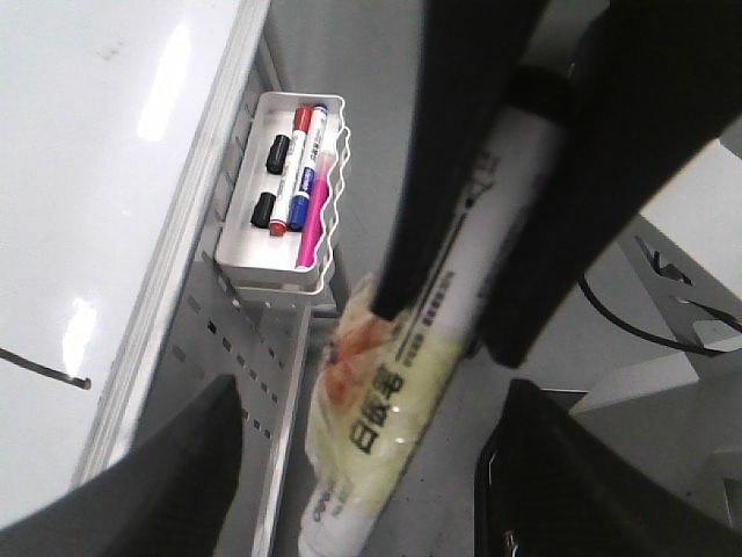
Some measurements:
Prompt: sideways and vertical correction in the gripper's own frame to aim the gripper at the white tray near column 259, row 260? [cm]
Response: It's 9.2 cm left and 10.5 cm down.

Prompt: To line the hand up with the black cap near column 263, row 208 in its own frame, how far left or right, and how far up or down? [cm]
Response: Move the gripper 9.1 cm left and 6.8 cm down.

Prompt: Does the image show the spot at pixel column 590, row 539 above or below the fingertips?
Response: The spot at pixel column 590, row 539 appears below the fingertips in the image.

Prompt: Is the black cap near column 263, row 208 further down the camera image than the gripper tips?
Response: No.

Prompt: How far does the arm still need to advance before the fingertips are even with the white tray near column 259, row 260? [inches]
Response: Still 14.3 in.

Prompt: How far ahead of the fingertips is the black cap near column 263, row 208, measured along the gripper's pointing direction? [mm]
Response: The black cap near column 263, row 208: 401 mm.

